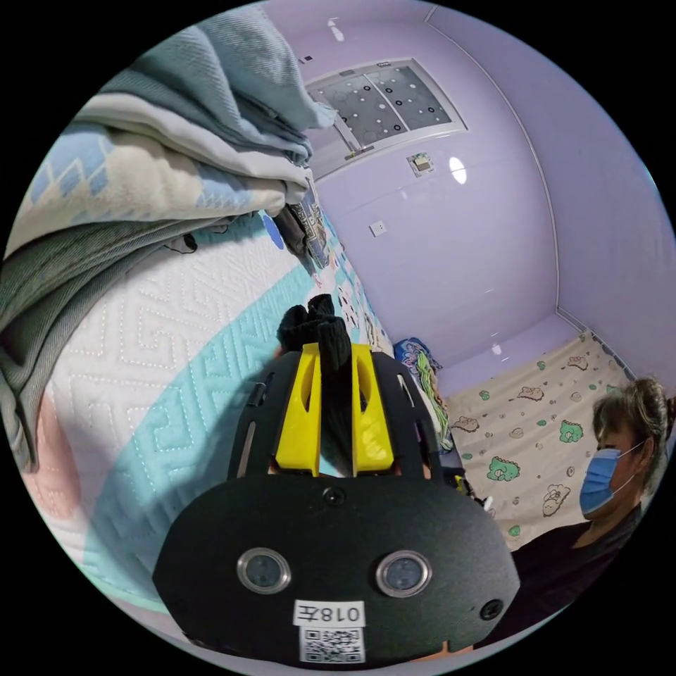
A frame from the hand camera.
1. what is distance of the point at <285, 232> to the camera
42.4 cm
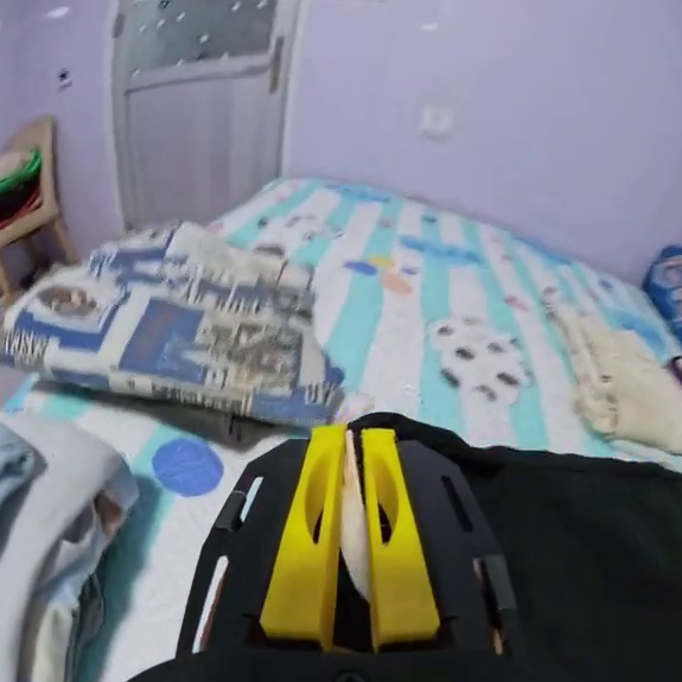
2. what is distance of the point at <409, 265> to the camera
87.5 cm
